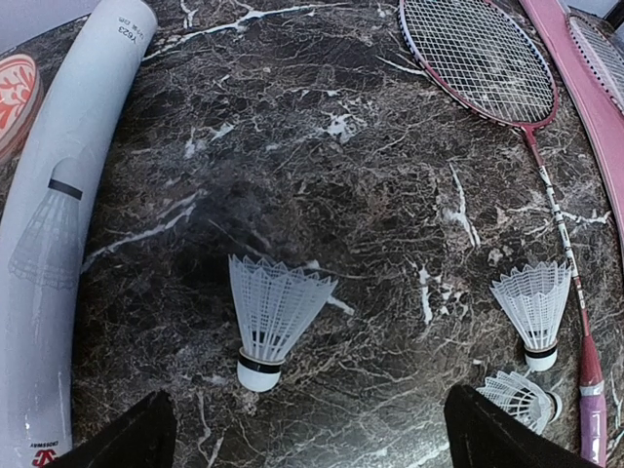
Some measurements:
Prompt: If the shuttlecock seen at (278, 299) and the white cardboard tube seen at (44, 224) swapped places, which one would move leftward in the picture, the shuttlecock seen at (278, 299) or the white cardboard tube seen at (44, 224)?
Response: the shuttlecock

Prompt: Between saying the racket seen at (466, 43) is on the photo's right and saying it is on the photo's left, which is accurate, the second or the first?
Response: the first

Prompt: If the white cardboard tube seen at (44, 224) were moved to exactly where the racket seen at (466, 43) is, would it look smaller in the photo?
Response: yes

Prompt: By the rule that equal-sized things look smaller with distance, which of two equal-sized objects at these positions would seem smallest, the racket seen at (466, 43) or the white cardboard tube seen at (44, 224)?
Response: the racket

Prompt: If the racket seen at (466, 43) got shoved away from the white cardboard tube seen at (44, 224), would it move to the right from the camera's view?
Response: yes

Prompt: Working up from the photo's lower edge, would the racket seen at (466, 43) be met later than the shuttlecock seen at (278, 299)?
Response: yes

